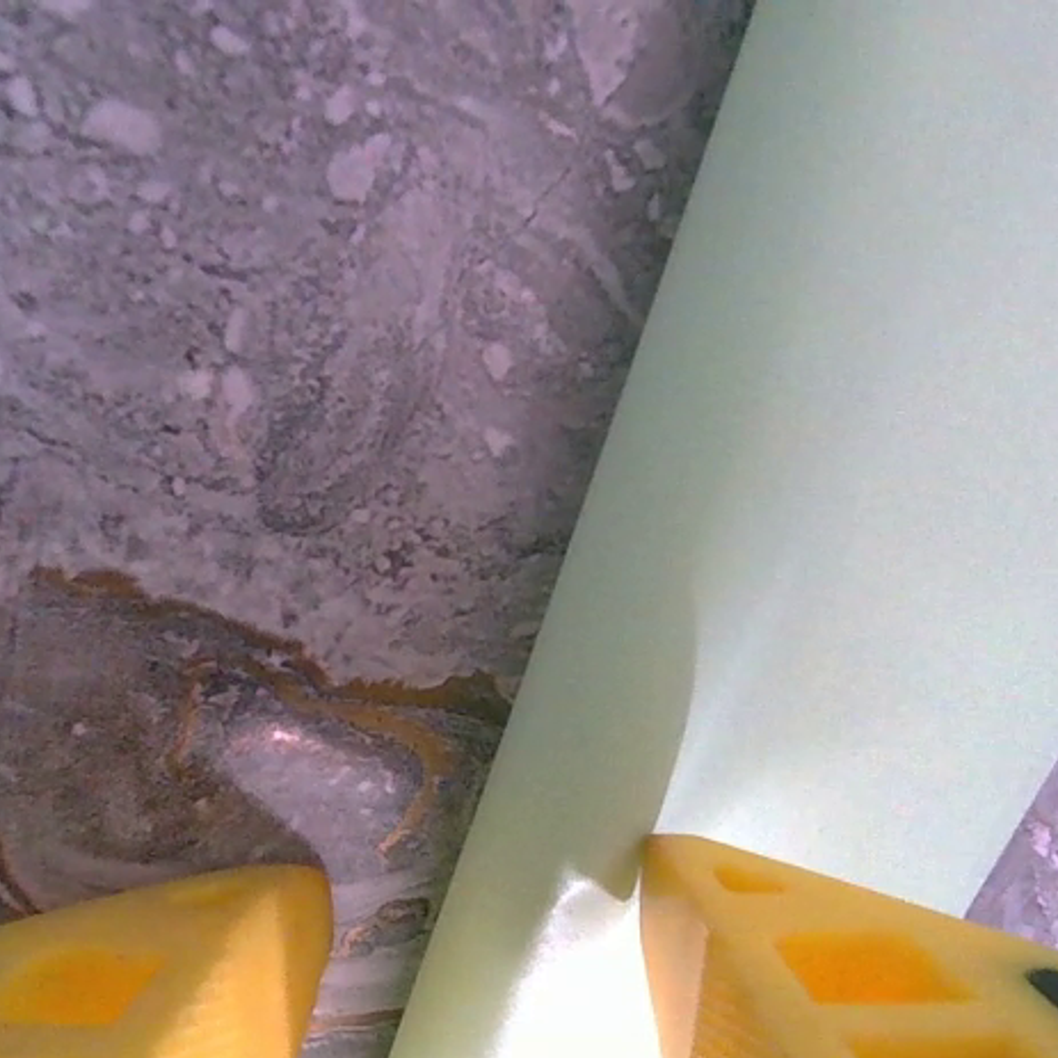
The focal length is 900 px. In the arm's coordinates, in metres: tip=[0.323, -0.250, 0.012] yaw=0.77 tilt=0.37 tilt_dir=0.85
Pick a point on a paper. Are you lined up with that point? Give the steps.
Paper: pixel (851, 458)
Where the gripper would land: (461, 885)
Offset right in the image ≈ 0.042 m
Offset up in the image ≈ 0.042 m
Image right, in the arm's axes = (cos(yaw), sin(yaw)) = (cos(0.77), sin(0.77)) = (0.718, 0.696)
Image up, in the arm's axes = (-sin(yaw), cos(yaw)) = (-0.696, 0.718)
Move = offset right · image right + offset up · image up = 0.042 · (0.718, 0.696) + 0.042 · (-0.696, 0.718) = (0.001, 0.059) m
Goal = tip + move = (0.323, -0.250) + (0.001, 0.059) = (0.324, -0.191) m
Distance to move = √(0.001² + 0.059²) = 0.059 m
Lined up (within 0.02 m)? 0.059 ≥ 0.02, so no
